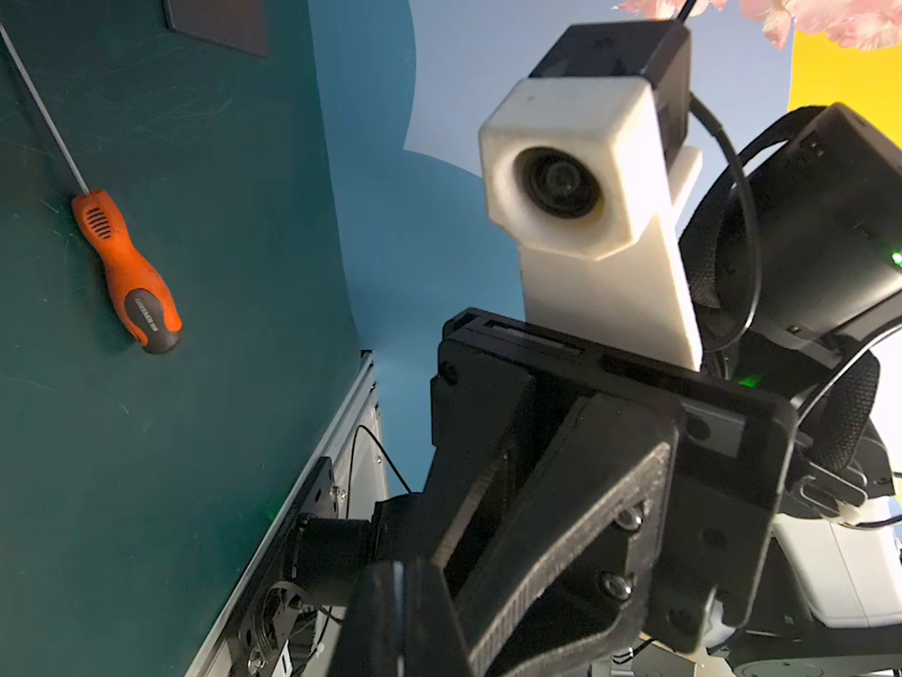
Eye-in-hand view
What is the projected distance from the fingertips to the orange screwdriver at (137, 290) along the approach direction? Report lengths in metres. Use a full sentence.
Along the tool axis, the orange screwdriver at (137, 290) sits beyond the tool tip by 0.166 m.
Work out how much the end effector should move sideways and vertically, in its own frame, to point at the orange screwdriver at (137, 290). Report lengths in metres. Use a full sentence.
The alignment correction needed for the orange screwdriver at (137, 290) in gripper coordinates is 0.132 m left and 0.041 m down.
